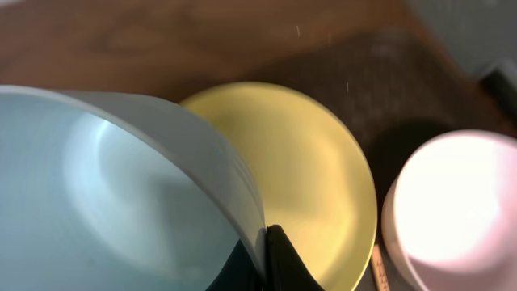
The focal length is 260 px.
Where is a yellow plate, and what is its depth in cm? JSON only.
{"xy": [295, 144], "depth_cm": 21.8}
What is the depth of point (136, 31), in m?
0.267
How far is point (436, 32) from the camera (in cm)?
24.7
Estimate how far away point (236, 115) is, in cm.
22.1
